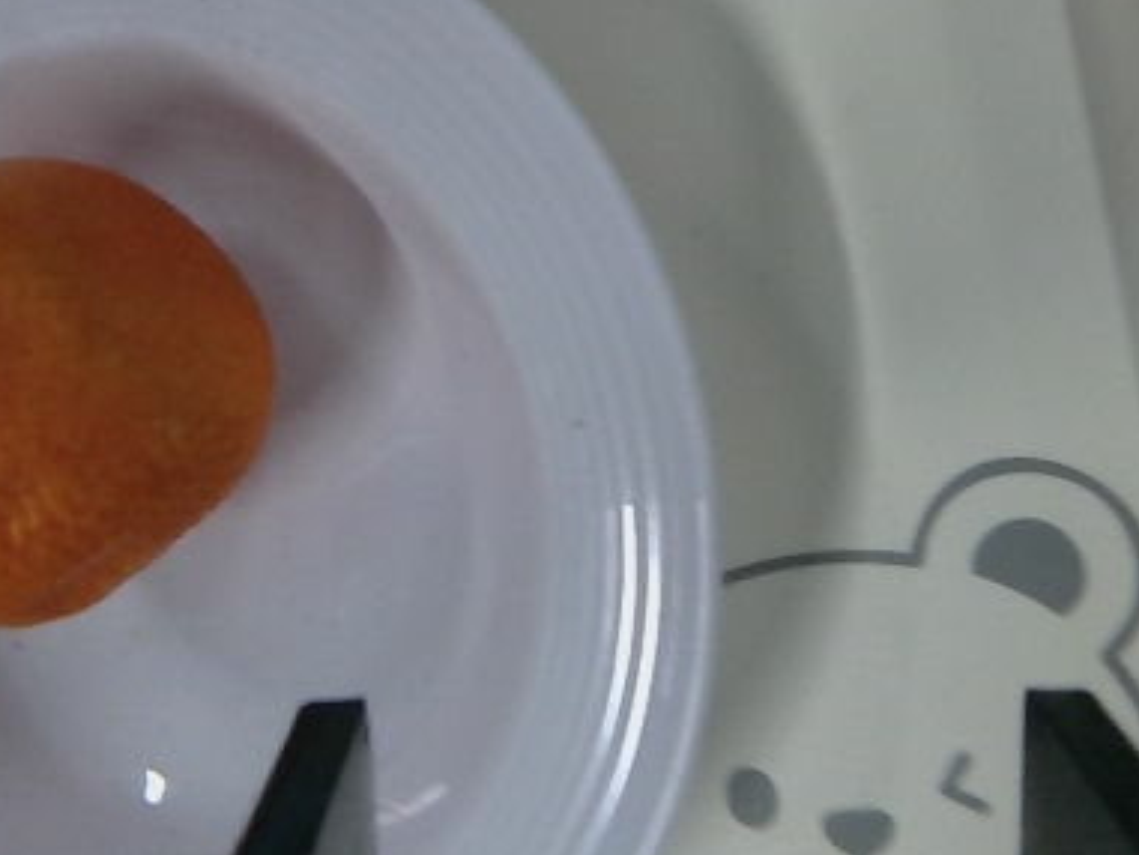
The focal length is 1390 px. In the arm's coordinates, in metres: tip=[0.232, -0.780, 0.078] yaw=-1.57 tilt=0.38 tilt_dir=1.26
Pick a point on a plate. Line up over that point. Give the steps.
Plate: at (467, 539)
Where the gripper would land: (816, 600)
Error right in the image: about -0.061 m
Error up in the image: about 0.007 m
Image right, in the arm's axes = (cos(yaw), sin(yaw)) = (cos(-1.57), sin(-1.57)) = (0.001, -1.000)
Image up, in the arm's axes = (-sin(yaw), cos(yaw)) = (1.000, 0.001)
Move = error right * image right + error up * image up = -0.061 * (0.001, -1.000) + 0.007 * (1.000, 0.001) = (0.007, 0.061) m
Target = tip + move = (0.232, -0.780) + (0.007, 0.061) = (0.239, -0.719) m
Distance to move = sqrt(0.007^2 + 0.061^2) = 0.061 m
Lined up before the move (within 0.02 m)? 0.061 >= 0.02, so no
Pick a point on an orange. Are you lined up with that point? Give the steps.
Orange: at (22, 384)
Where the gripper would land: (816, 600)
Error right in the image: about -0.107 m
Error up in the image: about 0.039 m
Image right, in the arm's axes = (cos(yaw), sin(yaw)) = (cos(-1.57), sin(-1.57)) = (0.001, -1.000)
Image up, in the arm's axes = (-sin(yaw), cos(yaw)) = (1.000, 0.001)
Move = error right * image right + error up * image up = -0.107 * (0.001, -1.000) + 0.039 * (1.000, 0.001) = (0.039, 0.107) m
Target = tip + move = (0.232, -0.780) + (0.039, 0.107) = (0.271, -0.673) m
Distance to move = sqrt(0.039^2 + 0.107^2) = 0.114 m
Lined up (within 0.02 m)? 0.114 >= 0.02, so no
